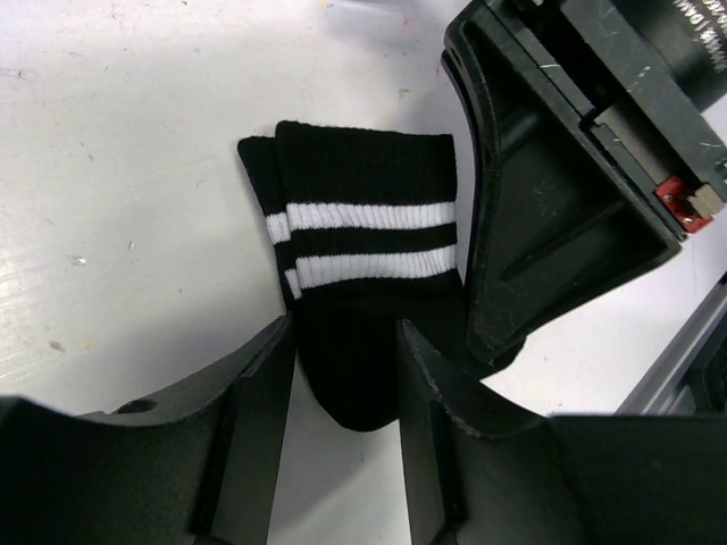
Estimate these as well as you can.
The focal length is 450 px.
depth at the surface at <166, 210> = 14.2 cm
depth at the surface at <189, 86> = 15.1 cm
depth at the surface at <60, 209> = 12.6 cm
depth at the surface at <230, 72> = 16.1 cm
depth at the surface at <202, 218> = 14.8 cm
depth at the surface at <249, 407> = 8.9 cm
